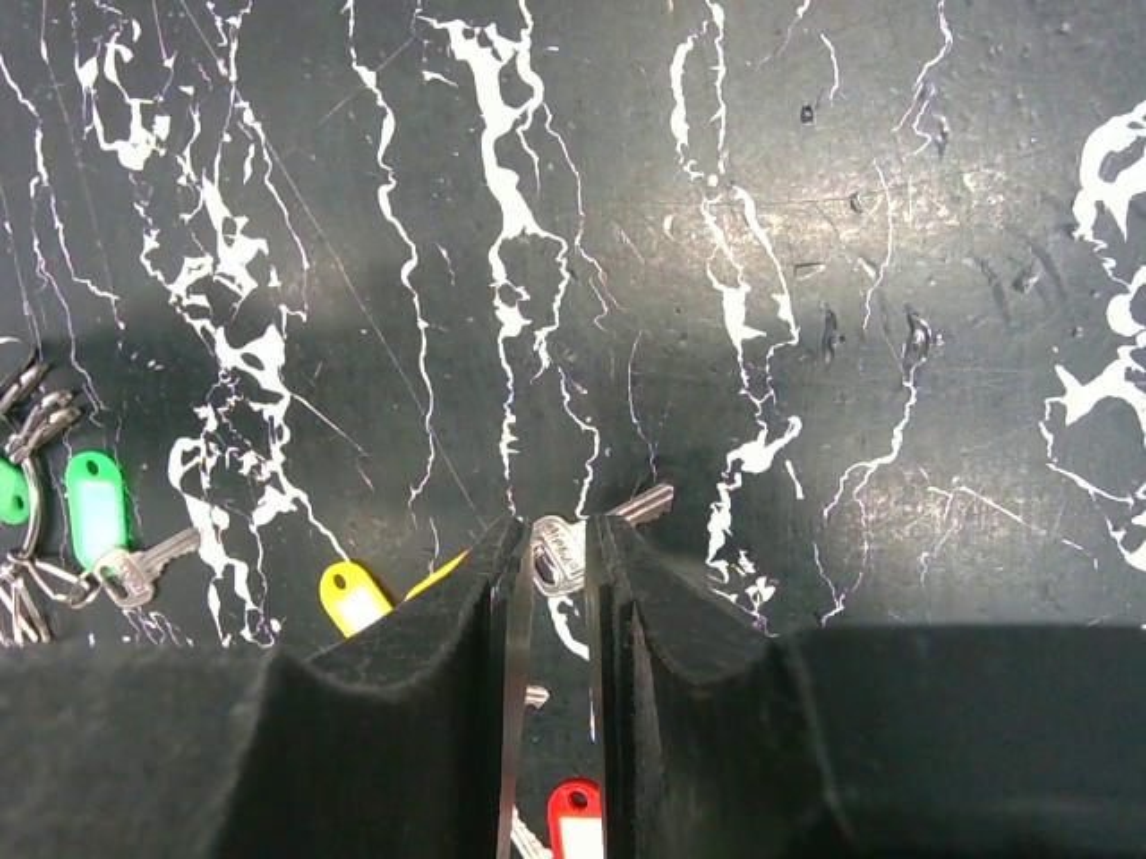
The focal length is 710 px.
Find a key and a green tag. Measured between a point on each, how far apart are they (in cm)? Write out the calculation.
Key: pixel (559, 541), depth: about 21.4 cm
Green tag: pixel (97, 496), depth: about 26.0 cm
Difference in the image plane: about 17.3 cm
Depth difference = 26.0 - 21.4 = 4.6 cm
Straight-line distance = sqrt(difference in the image plane^2 + depth difference^2) = sqrt(17.3^2 + 4.6^2) = 17.9 cm
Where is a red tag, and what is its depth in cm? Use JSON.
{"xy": [575, 804], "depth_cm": 22.8}
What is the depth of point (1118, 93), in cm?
16.0
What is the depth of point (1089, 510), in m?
0.176
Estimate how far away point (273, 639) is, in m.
0.253
